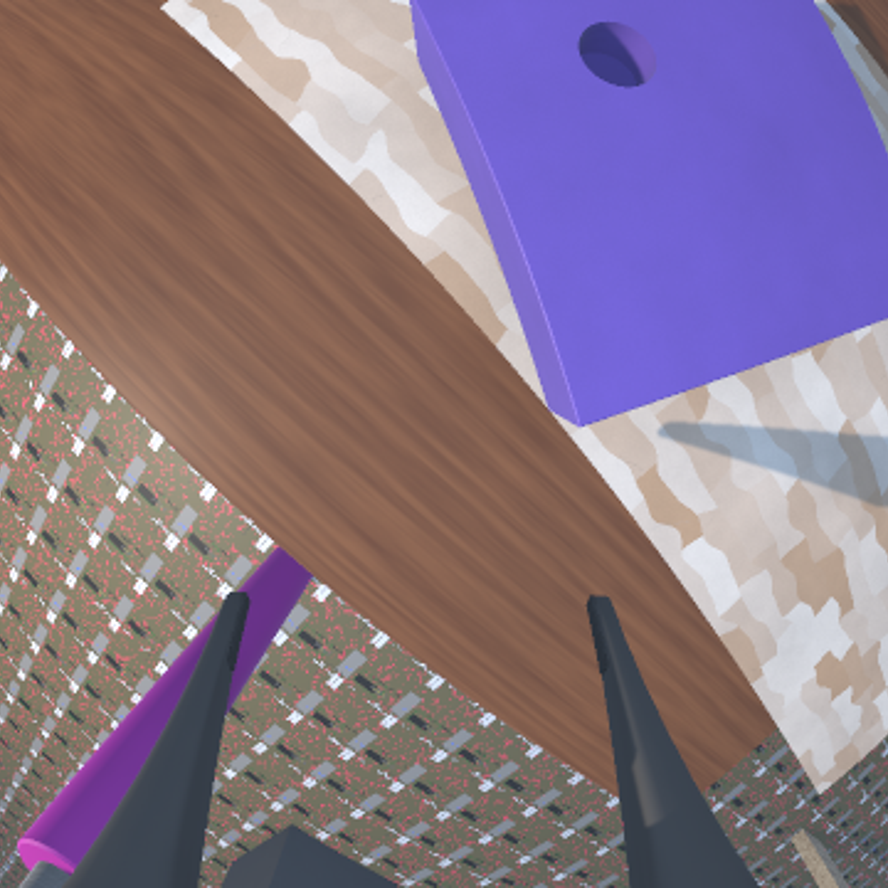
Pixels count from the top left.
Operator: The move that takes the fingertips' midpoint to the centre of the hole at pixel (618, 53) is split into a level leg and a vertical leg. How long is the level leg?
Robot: 172 millimeters
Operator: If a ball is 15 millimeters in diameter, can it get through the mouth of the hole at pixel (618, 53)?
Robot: Yes
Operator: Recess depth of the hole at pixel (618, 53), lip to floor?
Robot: 22 millimeters
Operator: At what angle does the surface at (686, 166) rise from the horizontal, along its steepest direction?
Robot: 0 degrees
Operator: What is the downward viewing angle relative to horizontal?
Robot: 81 degrees
